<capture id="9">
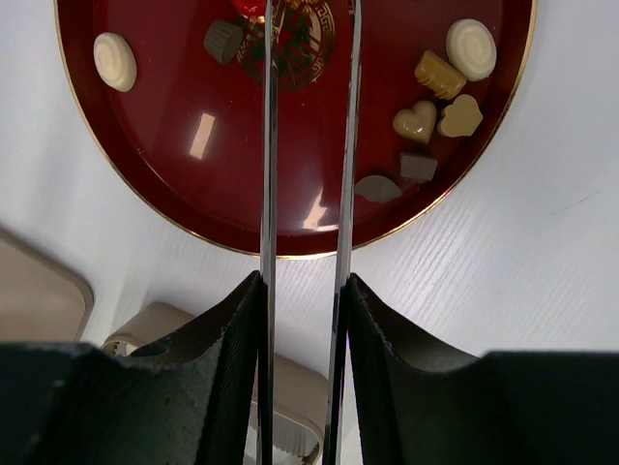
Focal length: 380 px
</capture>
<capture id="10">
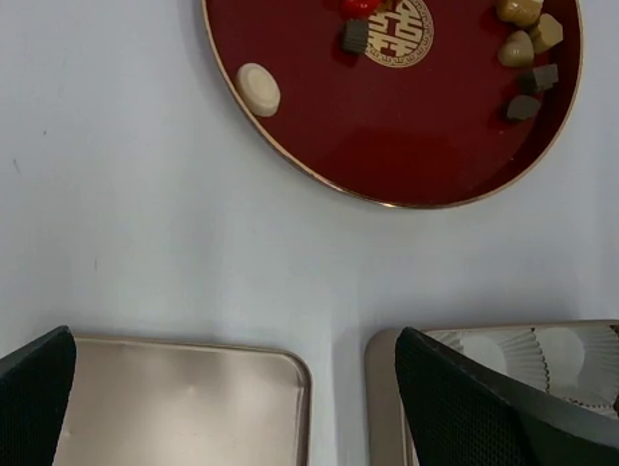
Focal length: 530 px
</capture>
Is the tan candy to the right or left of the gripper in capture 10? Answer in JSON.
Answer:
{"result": "right"}
